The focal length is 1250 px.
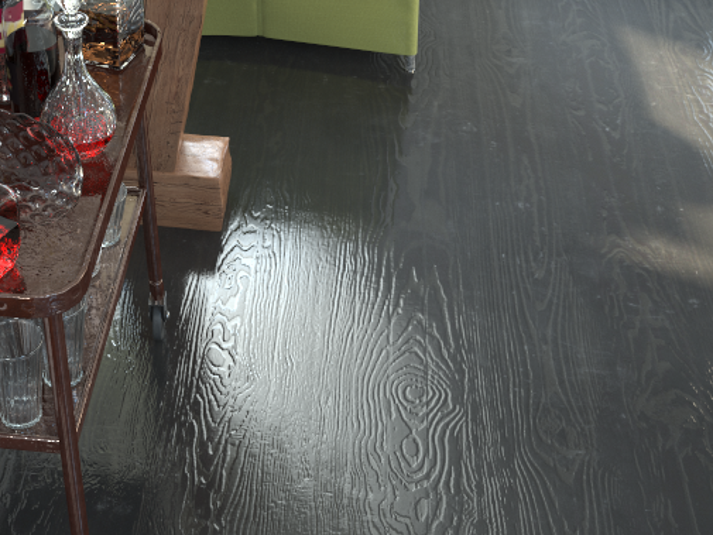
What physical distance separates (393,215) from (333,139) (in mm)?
345

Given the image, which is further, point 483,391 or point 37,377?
point 483,391

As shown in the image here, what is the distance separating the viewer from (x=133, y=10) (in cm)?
202

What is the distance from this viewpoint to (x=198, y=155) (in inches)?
112

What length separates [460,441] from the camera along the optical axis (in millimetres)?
2429

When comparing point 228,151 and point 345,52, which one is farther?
point 345,52

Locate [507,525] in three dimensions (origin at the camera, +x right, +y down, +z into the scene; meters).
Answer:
(0.26, 0.46, 2.28)

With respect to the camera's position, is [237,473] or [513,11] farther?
[513,11]

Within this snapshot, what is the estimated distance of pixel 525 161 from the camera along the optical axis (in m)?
3.19

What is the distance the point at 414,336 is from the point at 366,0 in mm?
1152

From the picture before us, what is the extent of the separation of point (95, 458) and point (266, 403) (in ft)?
1.16

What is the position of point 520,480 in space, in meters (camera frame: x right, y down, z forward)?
(0.30, 0.39, 2.36)

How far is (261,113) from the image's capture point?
3286mm

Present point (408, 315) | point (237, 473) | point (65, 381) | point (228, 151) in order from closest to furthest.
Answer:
point (65, 381), point (237, 473), point (408, 315), point (228, 151)

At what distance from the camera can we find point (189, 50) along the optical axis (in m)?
2.60

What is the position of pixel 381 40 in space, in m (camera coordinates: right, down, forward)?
(0.07, -0.63, 3.46)

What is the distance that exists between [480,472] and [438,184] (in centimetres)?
92

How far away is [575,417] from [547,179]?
809 millimetres

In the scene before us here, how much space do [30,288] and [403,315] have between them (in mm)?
1223

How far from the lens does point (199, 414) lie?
2423 millimetres

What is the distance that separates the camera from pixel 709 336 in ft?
8.94

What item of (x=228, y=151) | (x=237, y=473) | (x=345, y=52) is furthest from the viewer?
(x=345, y=52)

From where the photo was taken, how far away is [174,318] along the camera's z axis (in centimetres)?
263
